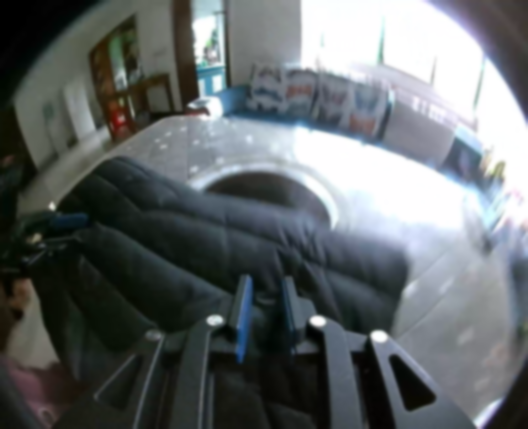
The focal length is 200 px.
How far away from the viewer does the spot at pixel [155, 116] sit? 2822 millimeters.
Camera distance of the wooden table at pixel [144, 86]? 2173 millimeters.
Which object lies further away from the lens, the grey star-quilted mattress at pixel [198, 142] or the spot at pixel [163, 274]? The grey star-quilted mattress at pixel [198, 142].
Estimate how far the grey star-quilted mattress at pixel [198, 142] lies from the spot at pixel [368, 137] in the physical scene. 1453 millimeters.
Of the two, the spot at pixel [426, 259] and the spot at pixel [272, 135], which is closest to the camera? The spot at pixel [426, 259].
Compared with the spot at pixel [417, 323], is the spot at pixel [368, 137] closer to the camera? No.
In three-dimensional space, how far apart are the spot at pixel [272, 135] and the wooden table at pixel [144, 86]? 3150 millimeters.
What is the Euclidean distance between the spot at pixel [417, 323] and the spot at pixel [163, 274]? 323 millimeters.
